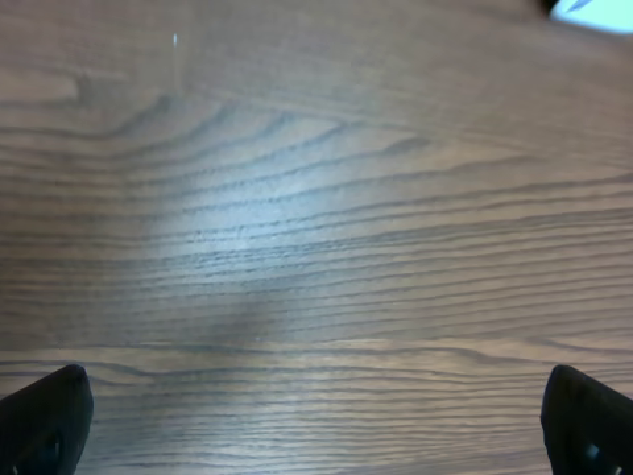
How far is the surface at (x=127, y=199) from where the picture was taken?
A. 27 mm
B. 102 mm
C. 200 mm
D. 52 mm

C

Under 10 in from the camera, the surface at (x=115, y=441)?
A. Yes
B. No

A

